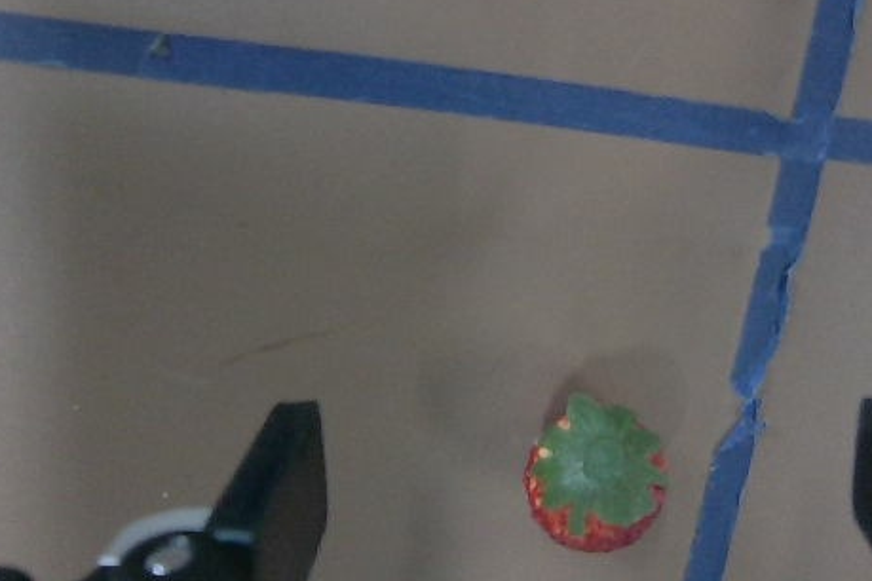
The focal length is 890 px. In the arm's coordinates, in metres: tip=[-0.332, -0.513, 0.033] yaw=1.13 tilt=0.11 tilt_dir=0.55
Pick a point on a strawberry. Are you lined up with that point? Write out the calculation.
Strawberry: at (593, 473)
Where the gripper would land: (559, 333)
Offset right in the image ≈ 0.004 m
Offset up in the image ≈ -0.021 m
Image right, in the arm's axes = (cos(yaw), sin(yaw)) = (cos(1.13), sin(1.13)) = (0.427, 0.904)
Image up, in the arm's axes = (-sin(yaw), cos(yaw)) = (-0.904, 0.427)
Move = offset right · image right + offset up · image up = 0.004 · (0.427, 0.904) + (-0.021) · (-0.904, 0.427) = (0.021, -0.005) m
New position = tip + move = (-0.332, -0.513) + (0.021, -0.005) = (-0.311, -0.518) m
Distance to move = √(0.021² + (-0.005)²) = 0.022 m
Lined up (within 0.02 m)? 0.022 ≥ 0.02, so no
